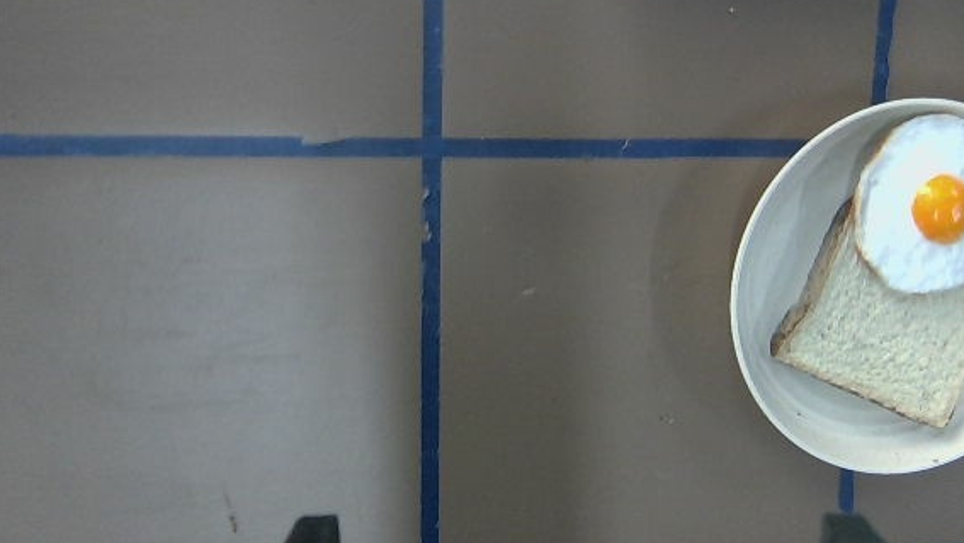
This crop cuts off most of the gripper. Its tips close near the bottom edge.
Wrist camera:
How far ahead, along the approach direction, is the plate at <845, 431> from the gripper fingers in metres? Leave out the unit. 0.258
Is the bread inside 0.6 m of the manipulator's finger tips? Yes
Left or right: which way must the jaws travel to line up with the plate at <845, 431>? right
